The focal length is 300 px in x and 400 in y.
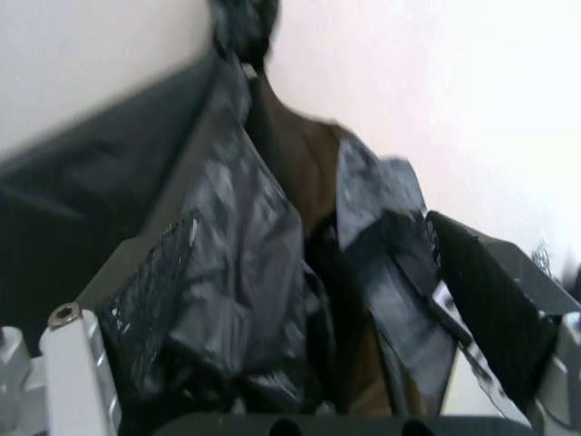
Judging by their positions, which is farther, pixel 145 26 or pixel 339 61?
pixel 339 61

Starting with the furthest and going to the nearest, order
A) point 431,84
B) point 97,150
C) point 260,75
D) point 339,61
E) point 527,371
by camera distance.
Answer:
point 431,84 → point 339,61 → point 260,75 → point 97,150 → point 527,371

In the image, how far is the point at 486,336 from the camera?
93 millimetres

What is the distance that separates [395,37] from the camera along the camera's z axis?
0.399 meters

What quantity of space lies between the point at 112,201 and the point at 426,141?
0.470 metres

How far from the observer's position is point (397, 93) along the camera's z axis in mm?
423

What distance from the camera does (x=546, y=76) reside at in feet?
1.821

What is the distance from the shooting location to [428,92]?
0.476 meters

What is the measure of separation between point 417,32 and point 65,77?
0.428m

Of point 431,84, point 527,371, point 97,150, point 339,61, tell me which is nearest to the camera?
point 527,371

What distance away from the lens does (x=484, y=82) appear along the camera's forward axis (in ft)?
1.723

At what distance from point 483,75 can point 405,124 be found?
0.199 m

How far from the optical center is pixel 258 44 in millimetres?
243

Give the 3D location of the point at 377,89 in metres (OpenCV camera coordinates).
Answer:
(0.119, -0.132, 0.395)

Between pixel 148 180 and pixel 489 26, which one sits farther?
pixel 489 26

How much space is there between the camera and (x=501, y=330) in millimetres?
87

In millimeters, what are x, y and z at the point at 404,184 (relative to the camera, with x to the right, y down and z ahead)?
(74, -17, 187)

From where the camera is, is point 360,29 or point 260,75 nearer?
point 260,75

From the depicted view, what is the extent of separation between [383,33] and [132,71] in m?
0.310

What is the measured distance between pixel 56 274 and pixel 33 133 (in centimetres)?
6.9

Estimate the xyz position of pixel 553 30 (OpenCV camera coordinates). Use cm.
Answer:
(47.4, -25.5, 52.4)

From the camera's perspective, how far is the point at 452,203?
563mm

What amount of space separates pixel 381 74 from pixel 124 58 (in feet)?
1.024
